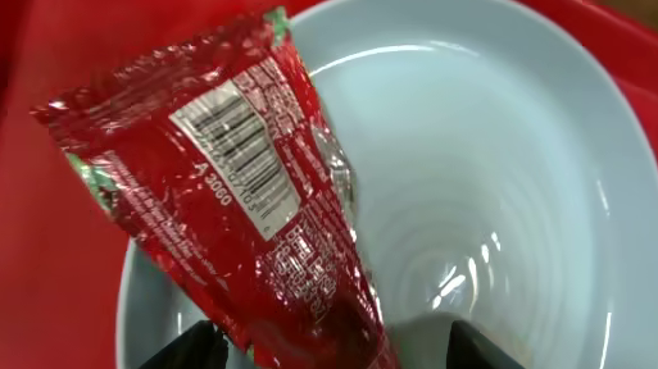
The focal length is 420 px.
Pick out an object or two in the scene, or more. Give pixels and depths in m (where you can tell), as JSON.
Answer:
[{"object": "pale blue plate", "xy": [529, 183], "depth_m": 0.153}, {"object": "red wrapper", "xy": [258, 208]}]

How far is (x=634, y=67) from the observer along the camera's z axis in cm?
17.1

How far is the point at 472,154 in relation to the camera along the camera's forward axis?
0.477 feet

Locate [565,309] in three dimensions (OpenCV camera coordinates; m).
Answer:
(0.092, 0.049, 0.158)

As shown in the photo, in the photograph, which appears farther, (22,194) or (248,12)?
(248,12)

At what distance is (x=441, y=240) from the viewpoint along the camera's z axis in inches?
5.54

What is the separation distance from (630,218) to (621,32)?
0.237 ft

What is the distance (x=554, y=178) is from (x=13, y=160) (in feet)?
0.56

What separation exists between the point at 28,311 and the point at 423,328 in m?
0.11

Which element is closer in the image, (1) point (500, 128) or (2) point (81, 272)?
(2) point (81, 272)

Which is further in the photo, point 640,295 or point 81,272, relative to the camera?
point 640,295

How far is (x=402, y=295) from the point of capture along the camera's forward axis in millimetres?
135

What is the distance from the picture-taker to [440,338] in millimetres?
139

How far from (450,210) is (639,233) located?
7.5 cm

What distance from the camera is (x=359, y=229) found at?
13.0cm

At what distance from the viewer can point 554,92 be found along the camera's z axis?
148 mm

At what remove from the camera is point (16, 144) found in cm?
10.2

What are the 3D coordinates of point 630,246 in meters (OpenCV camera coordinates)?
(0.114, 0.024, 0.153)
